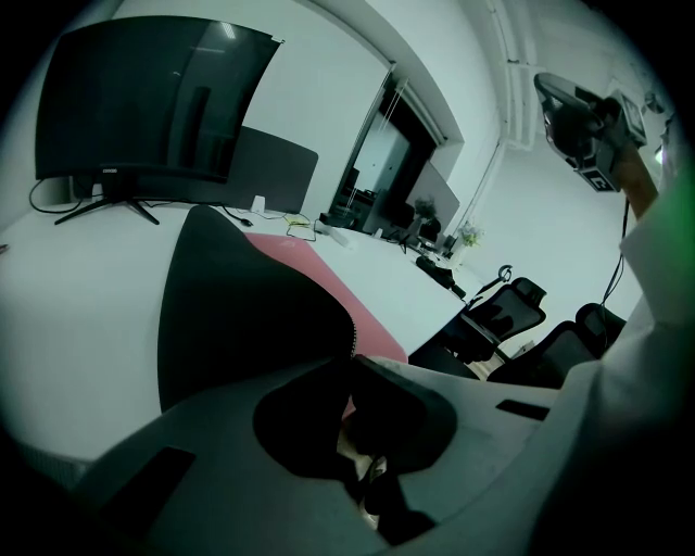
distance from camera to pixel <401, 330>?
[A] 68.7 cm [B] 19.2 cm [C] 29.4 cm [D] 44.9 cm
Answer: C
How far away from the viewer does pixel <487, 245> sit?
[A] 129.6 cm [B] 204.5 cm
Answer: B
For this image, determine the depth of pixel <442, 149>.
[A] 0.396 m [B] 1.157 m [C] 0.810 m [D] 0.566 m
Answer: B
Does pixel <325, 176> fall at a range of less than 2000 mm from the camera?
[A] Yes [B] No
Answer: A
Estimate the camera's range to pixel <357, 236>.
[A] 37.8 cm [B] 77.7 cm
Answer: B
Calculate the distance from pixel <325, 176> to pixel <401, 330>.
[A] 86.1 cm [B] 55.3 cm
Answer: A
